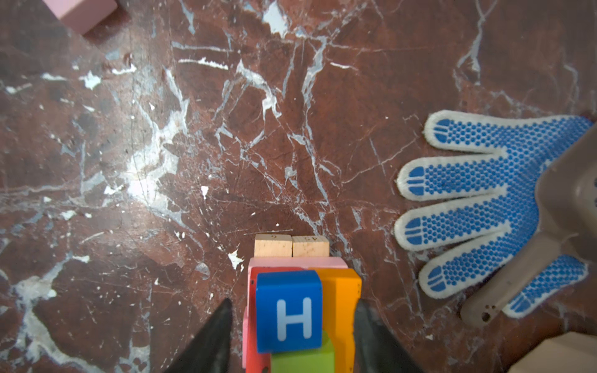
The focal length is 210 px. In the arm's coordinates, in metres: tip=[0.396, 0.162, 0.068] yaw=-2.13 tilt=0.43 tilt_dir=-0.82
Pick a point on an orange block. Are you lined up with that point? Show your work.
Orange block: at (340, 281)
Going straight down, the gripper lands at: (288, 308)
Error right in the image ~ 0.030 m
Error up in the image ~ 0.003 m
Image right, in the arm's axes = (cos(yaw), sin(yaw)) = (cos(-2.13), sin(-2.13)) = (-0.531, -0.848)
Image up, in the arm's axes = (-sin(yaw), cos(yaw)) = (0.848, -0.531)
Move = error right * image right + error up * image up = 0.030 * (-0.531, -0.848) + 0.003 * (0.848, -0.531) = (-0.013, -0.027) m
Target = tip + move = (0.396, 0.162) + (-0.013, -0.027) = (0.383, 0.135) m
Length of the move = sqrt((-0.013)**2 + (-0.027)**2) = 0.030 m
Lined up (within 0.02 m)? 0.030 >= 0.02, so no
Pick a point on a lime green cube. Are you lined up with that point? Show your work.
Lime green cube: at (307, 360)
Going straight down, the gripper lands at: (288, 308)
Error right in the image ~ 0.009 m
Error up in the image ~ -0.024 m
Image right, in the arm's axes = (cos(yaw), sin(yaw)) = (cos(-2.13), sin(-2.13)) = (-0.531, -0.848)
Image up, in the arm's axes = (-sin(yaw), cos(yaw)) = (0.848, -0.531)
Move = error right * image right + error up * image up = 0.009 * (-0.531, -0.848) + (-0.024) * (0.848, -0.531) = (-0.025, 0.005) m
Target = tip + move = (0.396, 0.162) + (-0.025, 0.005) = (0.371, 0.167) m
Length of the move = sqrt((-0.025)**2 + 0.005**2) = 0.025 m
Lined up (within 0.02 m)? 0.025 >= 0.02, so no
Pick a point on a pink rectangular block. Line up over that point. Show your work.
Pink rectangular block: at (79, 14)
Going straight down, the gripper lands at: (288, 308)
Error right in the image ~ -0.116 m
Error up in the image ~ 0.144 m
Image right, in the arm's axes = (cos(yaw), sin(yaw)) = (cos(-2.13), sin(-2.13)) = (-0.531, -0.848)
Image up, in the arm's axes = (-sin(yaw), cos(yaw)) = (0.848, -0.531)
Move = error right * image right + error up * image up = -0.116 * (-0.531, -0.848) + 0.144 * (0.848, -0.531) = (0.184, 0.022) m
Target = tip + move = (0.396, 0.162) + (0.184, 0.022) = (0.580, 0.184) m
Length of the move = sqrt(0.184**2 + 0.022**2) = 0.185 m
Lined up already (within 0.02 m)? 0.185 >= 0.02, so no
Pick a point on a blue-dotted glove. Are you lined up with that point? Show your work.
Blue-dotted glove: at (494, 218)
Going straight down, the gripper lands at: (288, 308)
Error right in the image ~ 0.165 m
Error up in the image ~ 0.025 m
Image right, in the arm's axes = (cos(yaw), sin(yaw)) = (cos(-2.13), sin(-2.13)) = (-0.531, -0.848)
Image up, in the arm's axes = (-sin(yaw), cos(yaw)) = (0.848, -0.531)
Move = error right * image right + error up * image up = 0.165 * (-0.531, -0.848) + 0.025 * (0.848, -0.531) = (-0.066, -0.153) m
Target = tip + move = (0.396, 0.162) + (-0.066, -0.153) = (0.330, 0.009) m
Length of the move = sqrt((-0.066)**2 + (-0.153)**2) = 0.167 m
Lined up (within 0.02 m)? 0.167 >= 0.02, so no
